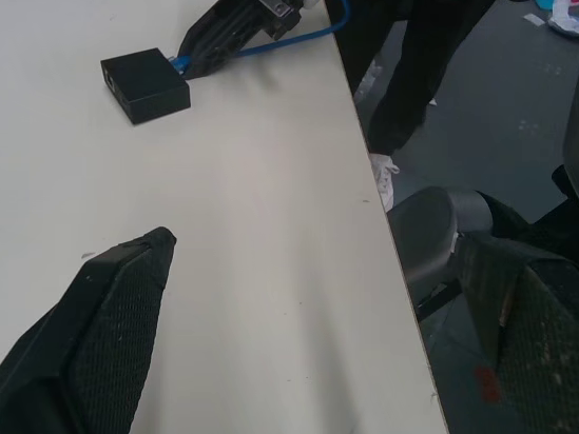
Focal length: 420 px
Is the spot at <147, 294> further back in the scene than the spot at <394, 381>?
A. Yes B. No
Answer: B
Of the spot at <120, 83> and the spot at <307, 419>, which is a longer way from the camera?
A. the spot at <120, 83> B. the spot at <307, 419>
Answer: A
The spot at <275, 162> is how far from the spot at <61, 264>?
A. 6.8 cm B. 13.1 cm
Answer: B
